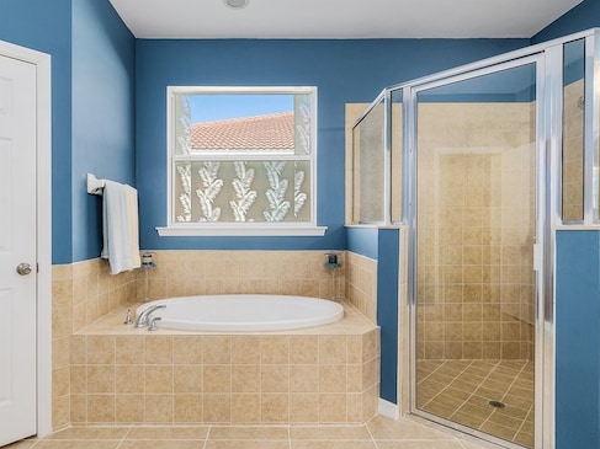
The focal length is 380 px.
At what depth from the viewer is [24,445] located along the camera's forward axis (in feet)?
5.99

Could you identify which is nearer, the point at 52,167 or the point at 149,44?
the point at 52,167

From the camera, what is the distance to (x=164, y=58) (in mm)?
2977

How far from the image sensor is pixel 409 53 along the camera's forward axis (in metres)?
3.11

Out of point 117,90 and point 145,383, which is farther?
point 117,90

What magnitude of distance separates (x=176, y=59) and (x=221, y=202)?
122 cm

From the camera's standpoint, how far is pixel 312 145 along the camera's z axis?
3112mm

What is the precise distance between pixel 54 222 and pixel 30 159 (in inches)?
13.7

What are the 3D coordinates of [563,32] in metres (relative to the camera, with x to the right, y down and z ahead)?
(1.90, -1.39, 2.84)

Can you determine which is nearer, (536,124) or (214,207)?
(536,124)

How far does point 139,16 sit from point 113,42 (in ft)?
0.98

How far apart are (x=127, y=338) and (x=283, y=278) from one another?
1.36 m

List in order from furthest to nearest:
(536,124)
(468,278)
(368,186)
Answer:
(368,186)
(468,278)
(536,124)

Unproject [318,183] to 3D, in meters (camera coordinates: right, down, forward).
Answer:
(0.14, -0.34, 3.11)

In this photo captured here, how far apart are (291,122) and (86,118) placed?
157 cm

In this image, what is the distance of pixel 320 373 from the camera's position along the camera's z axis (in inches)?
82.6

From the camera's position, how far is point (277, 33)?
2947 millimetres

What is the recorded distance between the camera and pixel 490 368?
215cm

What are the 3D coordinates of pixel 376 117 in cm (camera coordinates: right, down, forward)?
(51, -73, 259)

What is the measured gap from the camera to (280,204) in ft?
10.4

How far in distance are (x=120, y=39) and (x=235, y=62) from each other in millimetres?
872

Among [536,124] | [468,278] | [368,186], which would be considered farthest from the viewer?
[368,186]

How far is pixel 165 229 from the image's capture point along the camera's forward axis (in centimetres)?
298
